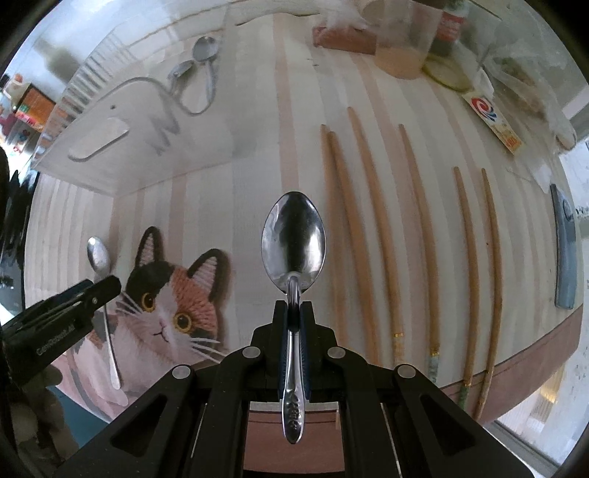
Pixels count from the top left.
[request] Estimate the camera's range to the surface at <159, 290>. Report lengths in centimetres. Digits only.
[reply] 15.5
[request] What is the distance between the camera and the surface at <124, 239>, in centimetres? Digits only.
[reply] 16.5
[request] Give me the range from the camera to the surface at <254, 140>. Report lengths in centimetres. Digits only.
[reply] 16.3
